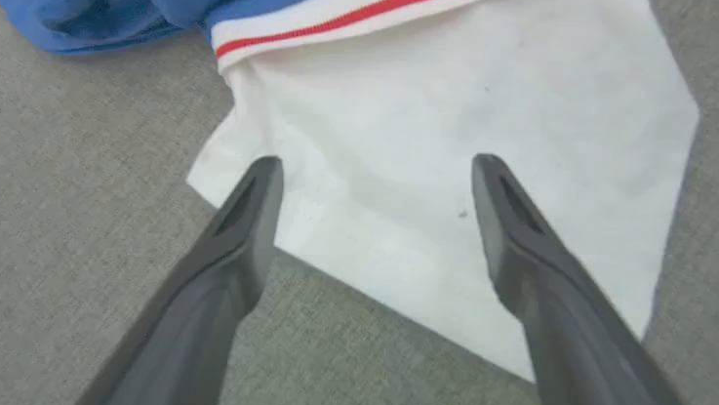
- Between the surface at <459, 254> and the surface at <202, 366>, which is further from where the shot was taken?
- The more distant is the surface at <459, 254>.
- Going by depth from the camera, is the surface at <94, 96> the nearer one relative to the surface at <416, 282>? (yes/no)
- no
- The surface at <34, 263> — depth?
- The surface at <34, 263> sits about 17.2 cm away.
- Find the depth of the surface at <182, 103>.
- Looks like 17.0 cm.
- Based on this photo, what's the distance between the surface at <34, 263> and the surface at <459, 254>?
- About 15.0 cm.
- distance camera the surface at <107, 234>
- Its depth is about 16.6 cm.
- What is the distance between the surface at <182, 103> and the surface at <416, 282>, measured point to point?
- Approximately 10.5 cm.
